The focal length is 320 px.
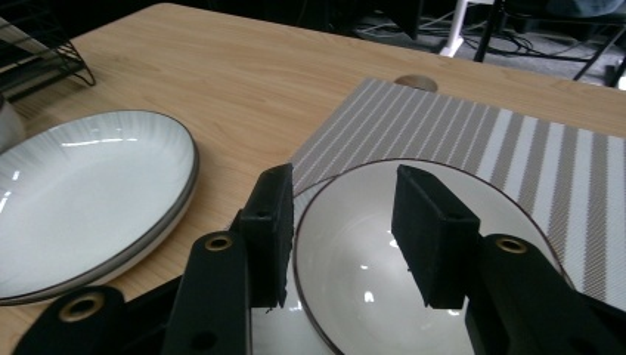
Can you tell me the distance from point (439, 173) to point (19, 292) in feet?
0.852

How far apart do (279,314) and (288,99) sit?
24.4 cm

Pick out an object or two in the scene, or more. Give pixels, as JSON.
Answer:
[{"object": "small bowl", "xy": [384, 272]}]

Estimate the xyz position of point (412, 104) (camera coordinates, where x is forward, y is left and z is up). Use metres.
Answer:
(0.342, -0.107, 0.077)

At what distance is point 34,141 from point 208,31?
1.060ft

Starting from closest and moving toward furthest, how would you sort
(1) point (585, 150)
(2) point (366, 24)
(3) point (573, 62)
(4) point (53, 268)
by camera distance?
1. (4) point (53, 268)
2. (1) point (585, 150)
3. (3) point (573, 62)
4. (2) point (366, 24)

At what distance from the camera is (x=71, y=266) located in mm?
216

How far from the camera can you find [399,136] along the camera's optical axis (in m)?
0.307

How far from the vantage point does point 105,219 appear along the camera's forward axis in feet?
0.811

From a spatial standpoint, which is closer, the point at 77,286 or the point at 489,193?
the point at 489,193

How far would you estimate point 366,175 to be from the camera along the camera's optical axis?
179mm

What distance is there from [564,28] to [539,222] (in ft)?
6.627

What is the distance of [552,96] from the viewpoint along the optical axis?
0.336m

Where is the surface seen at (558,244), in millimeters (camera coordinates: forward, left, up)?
(219, -170, -47)

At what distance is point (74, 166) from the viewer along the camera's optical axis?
0.288 metres

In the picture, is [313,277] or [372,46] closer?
[313,277]

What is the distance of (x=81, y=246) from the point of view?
0.757ft

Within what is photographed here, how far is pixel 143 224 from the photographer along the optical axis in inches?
9.33
